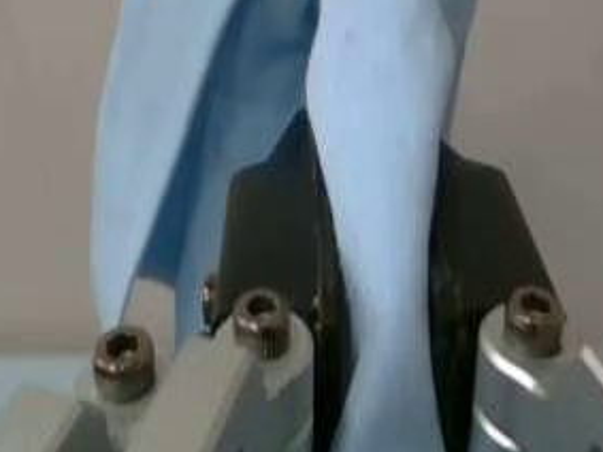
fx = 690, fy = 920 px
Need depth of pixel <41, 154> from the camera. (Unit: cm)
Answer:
77.5 cm.
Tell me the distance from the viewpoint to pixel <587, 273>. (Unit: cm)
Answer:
69.6 cm.
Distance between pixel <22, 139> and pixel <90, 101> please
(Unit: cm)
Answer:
10.0 cm.
